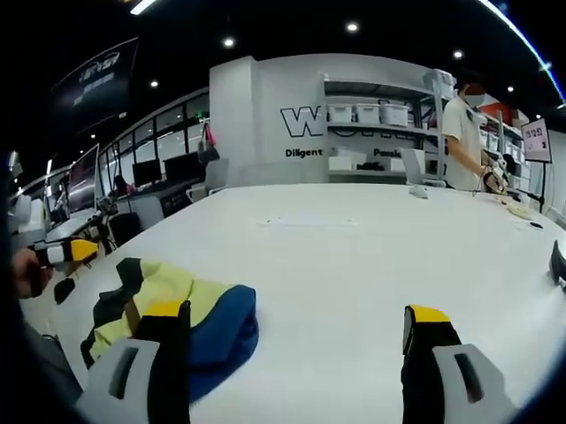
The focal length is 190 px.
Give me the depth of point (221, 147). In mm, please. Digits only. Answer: 2422
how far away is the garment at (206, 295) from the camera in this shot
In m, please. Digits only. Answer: 0.214
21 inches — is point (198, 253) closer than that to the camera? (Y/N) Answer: Y.
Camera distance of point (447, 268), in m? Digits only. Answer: 0.252
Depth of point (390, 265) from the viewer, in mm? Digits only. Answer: 295
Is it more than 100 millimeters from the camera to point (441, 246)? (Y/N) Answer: Y.
